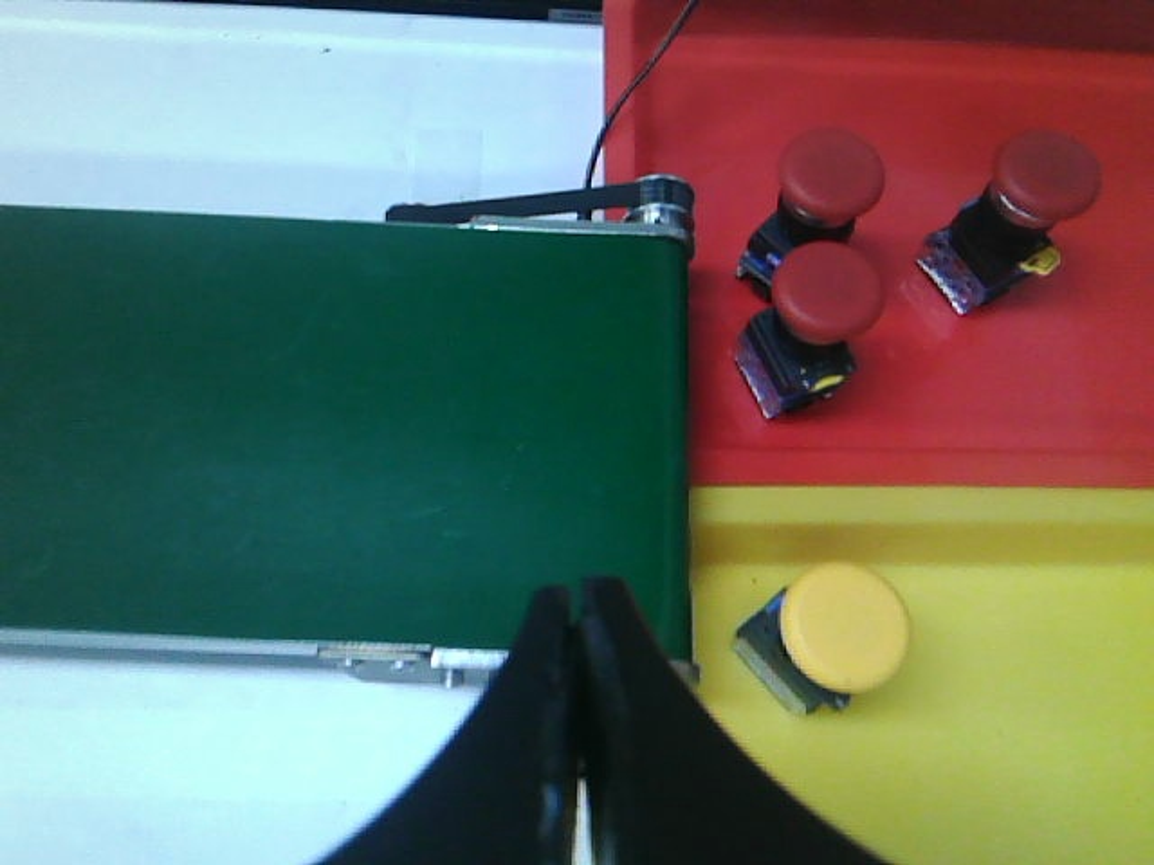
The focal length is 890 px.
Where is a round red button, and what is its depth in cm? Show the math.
Location: (826, 289)
Edges: (779, 315), (874, 267)
Span in the image = sqrt((874 - 779)**2 + (315 - 267)**2) = 106 px
Actual span ~ 3.7 cm
Distance from the camera = focal length * actual span / span in the image = 890 * 3.7 / 106 = 31.1 cm
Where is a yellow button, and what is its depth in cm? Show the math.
Location: (842, 617)
Edges: (801, 669), (887, 584)
Span in the image = sqrt((887 - 801)**2 + (669 - 584)**2) = 121 px
Actual span ~ 3.6 cm
Distance from the camera = focal length * actual span / span in the image = 890 * 3.6 / 121 = 26.5 cm
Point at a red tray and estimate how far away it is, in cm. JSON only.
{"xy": [1028, 391], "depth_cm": 37.2}
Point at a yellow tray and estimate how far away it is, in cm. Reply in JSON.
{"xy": [1003, 748], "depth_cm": 31.8}
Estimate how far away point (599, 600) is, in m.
0.106
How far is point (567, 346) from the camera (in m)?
0.299
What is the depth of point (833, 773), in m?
0.316
